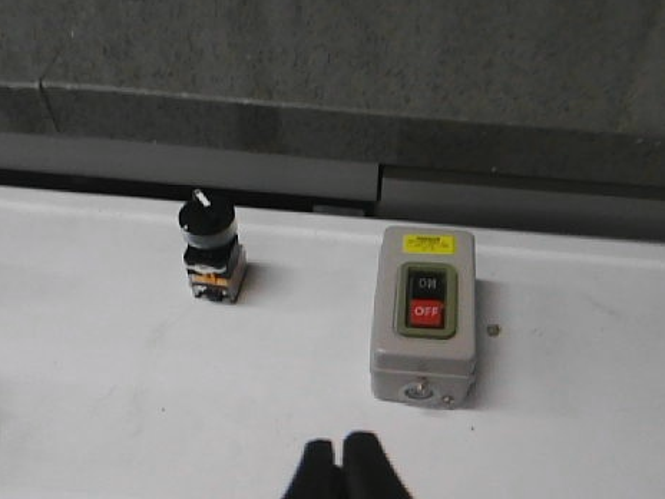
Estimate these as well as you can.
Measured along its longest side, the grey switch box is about 10.7cm.
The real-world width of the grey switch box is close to 5.6cm.
